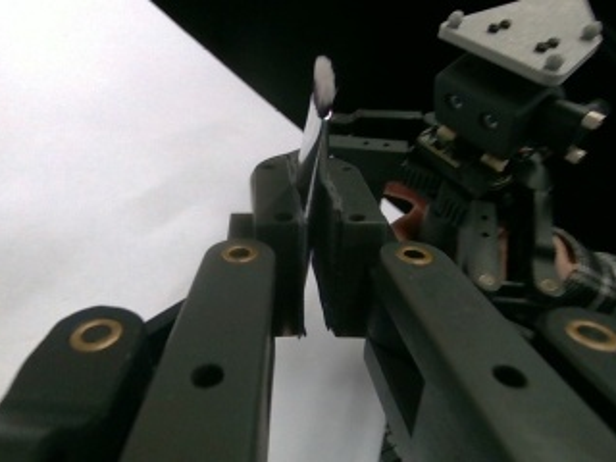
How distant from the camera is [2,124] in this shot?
0.261 m

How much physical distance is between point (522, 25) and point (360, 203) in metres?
0.144

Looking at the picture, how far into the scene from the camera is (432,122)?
0.230 m

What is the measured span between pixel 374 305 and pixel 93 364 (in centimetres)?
5.5

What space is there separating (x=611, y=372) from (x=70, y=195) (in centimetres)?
27.9

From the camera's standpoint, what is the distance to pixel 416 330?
0.066m

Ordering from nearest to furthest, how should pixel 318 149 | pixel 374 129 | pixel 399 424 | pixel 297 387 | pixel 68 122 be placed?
pixel 399 424 → pixel 318 149 → pixel 374 129 → pixel 297 387 → pixel 68 122

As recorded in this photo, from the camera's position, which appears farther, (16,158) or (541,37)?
(16,158)

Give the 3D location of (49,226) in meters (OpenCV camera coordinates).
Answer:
(-0.151, -0.003, 0.233)

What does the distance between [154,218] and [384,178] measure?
163 millimetres

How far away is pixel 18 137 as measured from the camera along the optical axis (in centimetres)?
26.1

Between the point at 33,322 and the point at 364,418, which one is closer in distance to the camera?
the point at 33,322

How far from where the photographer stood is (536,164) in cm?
20.8

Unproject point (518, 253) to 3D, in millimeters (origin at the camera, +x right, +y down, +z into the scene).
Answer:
(93, 10, 191)

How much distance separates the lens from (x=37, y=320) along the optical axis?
19.5 centimetres

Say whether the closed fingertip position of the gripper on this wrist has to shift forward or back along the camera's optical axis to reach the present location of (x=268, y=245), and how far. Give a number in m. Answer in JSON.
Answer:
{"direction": "back", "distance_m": 0.018}

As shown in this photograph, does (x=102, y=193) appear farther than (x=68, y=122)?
No

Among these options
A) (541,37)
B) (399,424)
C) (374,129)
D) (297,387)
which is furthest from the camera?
(297,387)

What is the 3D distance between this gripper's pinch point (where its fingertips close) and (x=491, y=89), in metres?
0.128

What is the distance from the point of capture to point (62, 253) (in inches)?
8.95

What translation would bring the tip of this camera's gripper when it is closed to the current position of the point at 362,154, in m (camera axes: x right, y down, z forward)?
(0.030, -0.034, 0.104)

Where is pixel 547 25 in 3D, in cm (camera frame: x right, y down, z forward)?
(10.1, -8.7, 18.2)

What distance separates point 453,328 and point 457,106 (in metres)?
0.164

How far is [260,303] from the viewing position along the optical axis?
0.221ft

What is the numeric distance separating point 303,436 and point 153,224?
0.167 meters

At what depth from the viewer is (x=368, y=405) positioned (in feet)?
0.954

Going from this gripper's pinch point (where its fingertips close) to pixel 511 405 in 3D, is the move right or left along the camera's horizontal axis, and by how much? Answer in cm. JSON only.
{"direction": "right", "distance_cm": 2.7}
